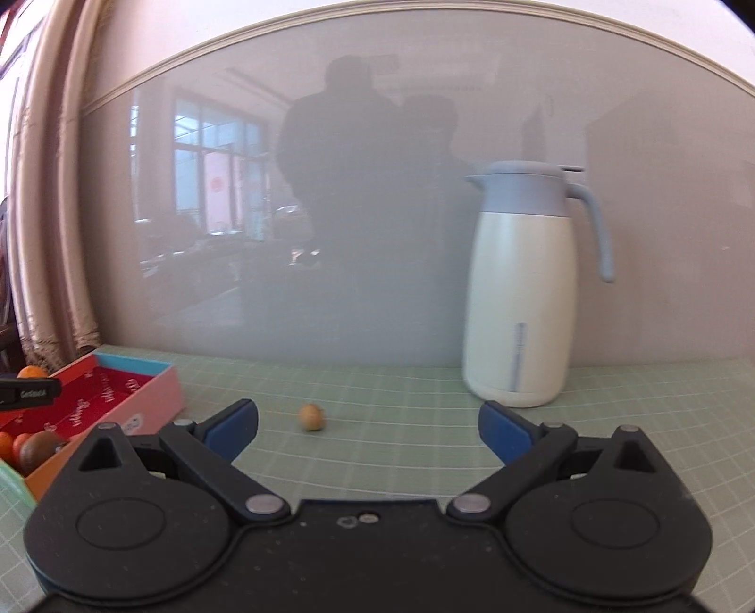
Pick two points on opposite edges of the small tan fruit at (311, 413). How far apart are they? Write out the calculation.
Actual size ≈ 3.0 cm
Opposite edges: (309, 403), (315, 432)
Size in the image = √((315 - 309)² + (432 - 403)²) = 30 px
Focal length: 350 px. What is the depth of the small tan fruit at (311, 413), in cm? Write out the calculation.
Distance = focal length · actual size / size in the image = 350 · 3.0 / 30 = 35.0 cm
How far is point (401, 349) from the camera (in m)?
0.503
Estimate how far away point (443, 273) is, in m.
0.463
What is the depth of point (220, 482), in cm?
6.2
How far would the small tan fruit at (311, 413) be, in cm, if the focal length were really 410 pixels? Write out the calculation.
Distance = focal length · actual size / size in the image = 410 · 3.0 / 30 = 41.0 cm
